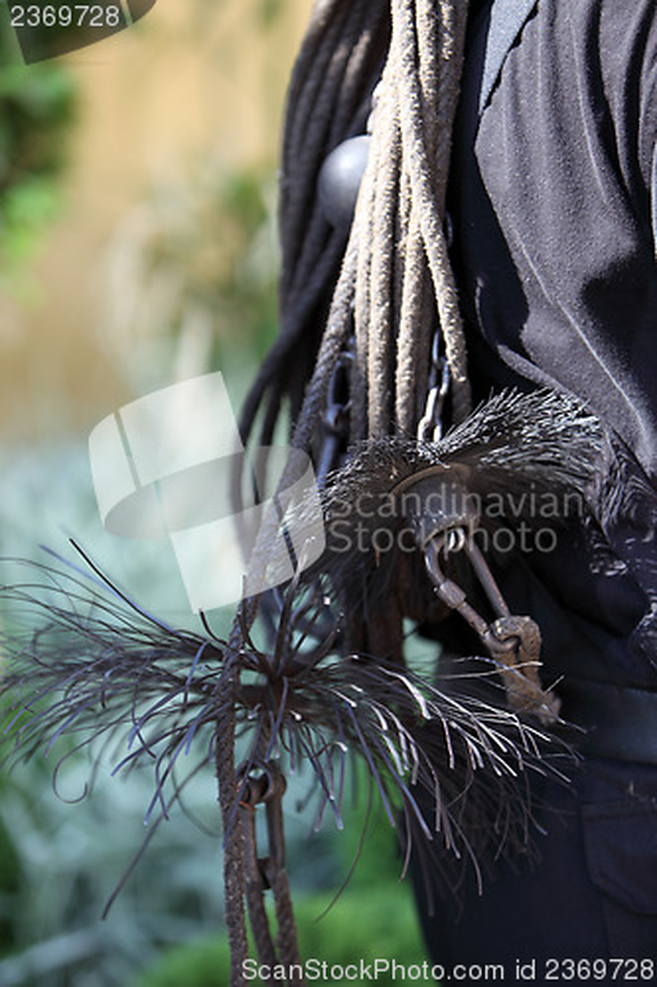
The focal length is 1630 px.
How long is the black metal ball at pixel column 342, row 180 from one end to the other, in cm? Digits only.
=> 6.6
Where along the depth axis is the black metal ball at pixel column 342, row 180, counting from the camera, in cm? Digits only.
=> 116.4
